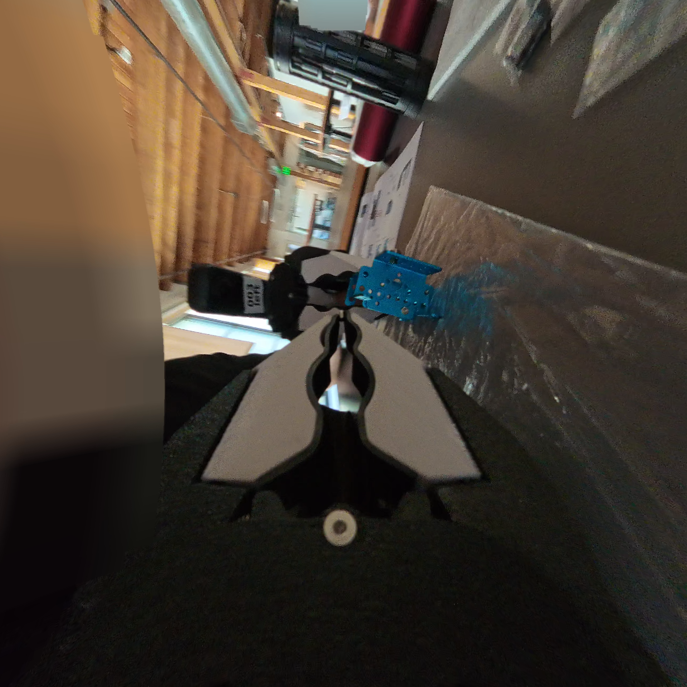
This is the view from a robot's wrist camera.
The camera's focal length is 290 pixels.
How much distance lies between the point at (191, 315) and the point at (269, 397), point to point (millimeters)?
I get 5103 millimetres.
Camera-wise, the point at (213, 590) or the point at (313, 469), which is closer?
That's the point at (213, 590).
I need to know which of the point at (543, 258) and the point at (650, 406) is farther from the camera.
The point at (543, 258) is deeper.
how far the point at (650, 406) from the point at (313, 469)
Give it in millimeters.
It comes to 88 millimetres.
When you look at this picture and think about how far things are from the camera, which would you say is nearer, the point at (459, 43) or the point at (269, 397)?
The nearer one is the point at (269, 397).
